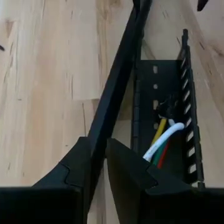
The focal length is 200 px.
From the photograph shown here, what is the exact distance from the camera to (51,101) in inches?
9.47

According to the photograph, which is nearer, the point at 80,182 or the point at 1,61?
the point at 80,182

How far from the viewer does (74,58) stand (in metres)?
0.27

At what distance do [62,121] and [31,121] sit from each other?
39mm

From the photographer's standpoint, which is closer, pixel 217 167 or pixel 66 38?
pixel 217 167

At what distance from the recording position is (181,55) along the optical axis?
0.25 meters

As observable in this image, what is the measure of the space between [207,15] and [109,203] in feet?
0.89

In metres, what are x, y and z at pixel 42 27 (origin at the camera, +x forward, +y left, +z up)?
(0.309, 0.110, 0.136)

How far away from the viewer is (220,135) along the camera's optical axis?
0.21 metres

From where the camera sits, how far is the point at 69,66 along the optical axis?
10.47 inches

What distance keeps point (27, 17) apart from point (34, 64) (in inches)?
4.43

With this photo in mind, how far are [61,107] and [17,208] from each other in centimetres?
20.9

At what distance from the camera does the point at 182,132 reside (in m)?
0.20

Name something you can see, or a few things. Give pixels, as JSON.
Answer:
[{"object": "black lid strip", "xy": [121, 87]}, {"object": "cables", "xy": [162, 140]}]

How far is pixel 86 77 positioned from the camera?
0.26m

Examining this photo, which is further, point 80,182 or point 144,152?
point 144,152

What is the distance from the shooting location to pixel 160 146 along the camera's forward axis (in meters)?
0.19

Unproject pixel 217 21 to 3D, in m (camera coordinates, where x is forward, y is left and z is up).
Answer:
(0.285, -0.135, 0.118)
